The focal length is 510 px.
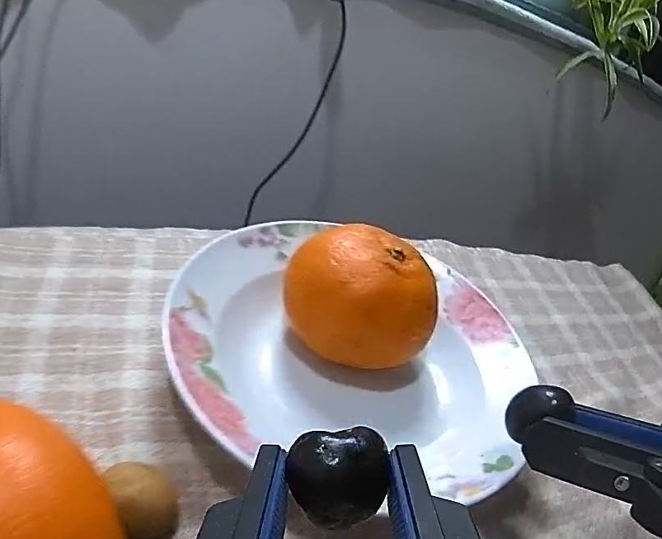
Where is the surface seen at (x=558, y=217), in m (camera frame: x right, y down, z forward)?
(0.298, -0.074, 0.620)

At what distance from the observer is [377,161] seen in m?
0.505

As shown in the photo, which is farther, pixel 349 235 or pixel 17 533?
pixel 349 235

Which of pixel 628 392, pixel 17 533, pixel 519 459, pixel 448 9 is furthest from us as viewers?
pixel 448 9

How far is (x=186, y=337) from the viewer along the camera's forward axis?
20.2cm

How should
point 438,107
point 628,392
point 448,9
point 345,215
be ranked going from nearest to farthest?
1. point 628,392
2. point 448,9
3. point 438,107
4. point 345,215

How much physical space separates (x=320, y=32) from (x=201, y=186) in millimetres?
179

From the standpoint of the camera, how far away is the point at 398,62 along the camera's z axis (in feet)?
1.447

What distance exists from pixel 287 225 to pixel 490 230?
0.391 metres

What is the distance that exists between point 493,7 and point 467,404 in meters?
0.377

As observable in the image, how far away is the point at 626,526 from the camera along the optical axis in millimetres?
207

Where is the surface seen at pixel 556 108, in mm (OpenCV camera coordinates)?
(250, -187, 513)

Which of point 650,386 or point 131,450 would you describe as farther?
point 650,386

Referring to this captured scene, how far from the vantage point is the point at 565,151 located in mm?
556

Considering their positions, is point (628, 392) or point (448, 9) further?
point (448, 9)

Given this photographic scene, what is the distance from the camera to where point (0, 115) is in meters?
0.361

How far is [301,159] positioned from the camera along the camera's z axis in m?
0.482

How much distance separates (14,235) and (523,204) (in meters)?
0.542

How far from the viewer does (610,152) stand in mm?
573

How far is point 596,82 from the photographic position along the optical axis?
501 mm

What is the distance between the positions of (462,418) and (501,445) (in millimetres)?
29

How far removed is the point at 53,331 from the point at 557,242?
2.048 feet

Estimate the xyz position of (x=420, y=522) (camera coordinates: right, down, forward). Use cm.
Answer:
(1.7, 4.6, 8.4)
